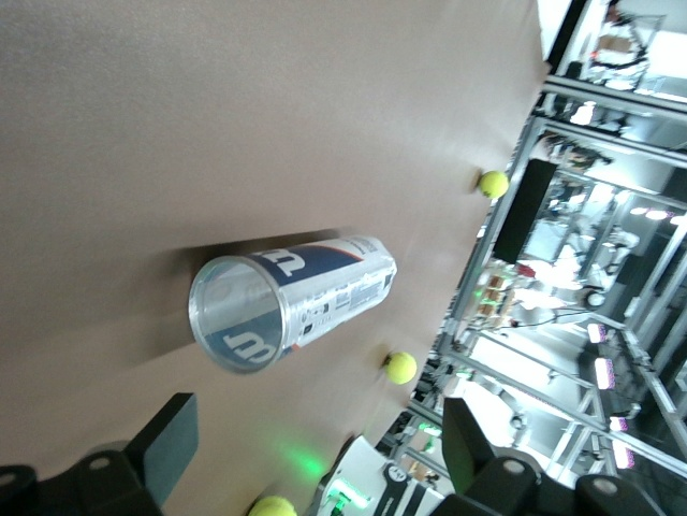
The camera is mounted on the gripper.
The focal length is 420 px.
Could you estimate how far pixel [397, 189] is from the camera in metres? Round it.
about 0.54 m

Could you estimate how far pixel [496, 62] is from the camera in metres? Round it.
about 0.71 m

What's the distance to pixel [292, 360] from the camera position in metres? Round it.
about 0.46 m

